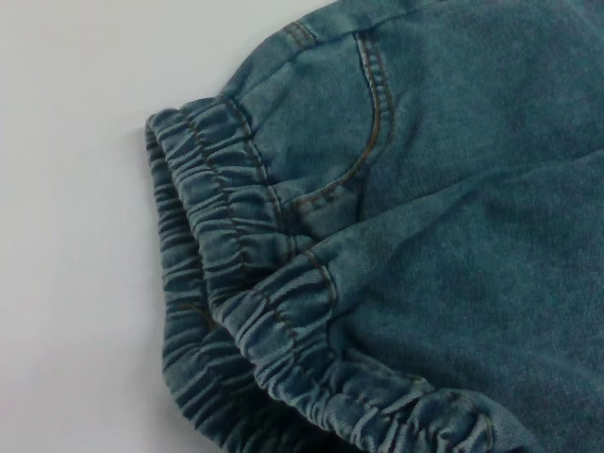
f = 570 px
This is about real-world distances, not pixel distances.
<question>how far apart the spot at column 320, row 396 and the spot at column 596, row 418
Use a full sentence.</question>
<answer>From the spot at column 320, row 396 to the spot at column 596, row 418 it is 11.2 cm.</answer>
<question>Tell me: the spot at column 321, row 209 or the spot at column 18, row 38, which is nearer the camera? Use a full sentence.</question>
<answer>The nearer to the camera, of the spot at column 321, row 209 and the spot at column 18, row 38, is the spot at column 321, row 209.</answer>
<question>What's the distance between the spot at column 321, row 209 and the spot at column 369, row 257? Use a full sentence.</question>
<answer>The distance of the spot at column 321, row 209 from the spot at column 369, row 257 is about 3.6 cm.</answer>
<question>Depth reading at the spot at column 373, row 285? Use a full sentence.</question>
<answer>The camera is separated from the spot at column 373, row 285 by 24.6 cm.</answer>
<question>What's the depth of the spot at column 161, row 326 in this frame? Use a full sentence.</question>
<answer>In this image, the depth of the spot at column 161, row 326 is roughly 25.6 cm.</answer>
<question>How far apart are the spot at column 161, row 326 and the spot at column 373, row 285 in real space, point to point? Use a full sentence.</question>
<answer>Measured point to point, the spot at column 161, row 326 and the spot at column 373, row 285 are 9.5 cm apart.</answer>
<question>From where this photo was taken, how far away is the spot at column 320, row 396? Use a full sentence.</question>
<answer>From the viewpoint of this photo, the spot at column 320, row 396 is 21.7 cm away.</answer>
